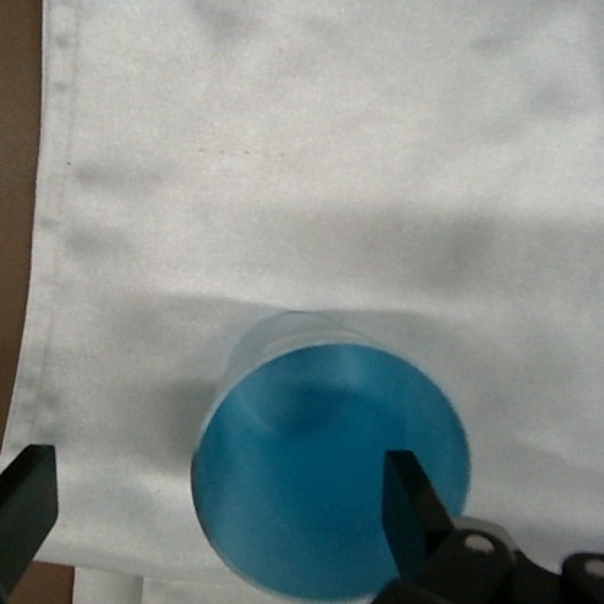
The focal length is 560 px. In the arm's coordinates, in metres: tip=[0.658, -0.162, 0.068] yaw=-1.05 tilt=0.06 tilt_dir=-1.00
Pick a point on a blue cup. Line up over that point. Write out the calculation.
Blue cup: at (314, 400)
Going straight down, the gripper lands at: (221, 428)
Gap right in the image ≈ 0.037 m
Gap up in the image ≈ 0.002 m
Image right, in the arm's axes = (cos(yaw), sin(yaw)) = (cos(-1.05), sin(-1.05)) = (0.498, -0.867)
Image up, in the arm's axes = (-sin(yaw), cos(yaw)) = (0.867, 0.498)
Move = gap right * image right + gap up * image up = 0.037 * (0.498, -0.867) + 0.002 * (0.867, 0.498) = (0.020, -0.031) m
Goal = tip + move = (0.658, -0.162) + (0.020, -0.031) = (0.678, -0.193) m
Length of the move = sqrt(0.020^2 + (-0.031)^2) = 0.037 m
Lined up before moving (within 0.02 m)? 0.037 >= 0.02, so no
